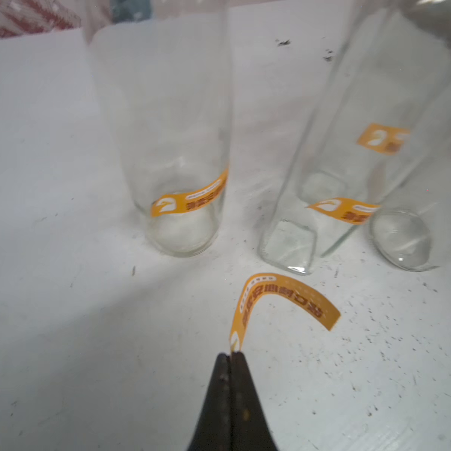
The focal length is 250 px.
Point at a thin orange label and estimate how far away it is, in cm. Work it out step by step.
Location: (348, 210)
Edge pixels: (315, 203), (370, 215)
Size in pixels = √((370 − 315)² + (215 − 203)²) = 56 px
Real size ≈ 3.2 cm
Depth = focal length × real size / size in pixels = 250 × 3.2 / 56 = 14.3 cm
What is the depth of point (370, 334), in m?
0.218
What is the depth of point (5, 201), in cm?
25.1
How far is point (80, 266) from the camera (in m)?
0.226
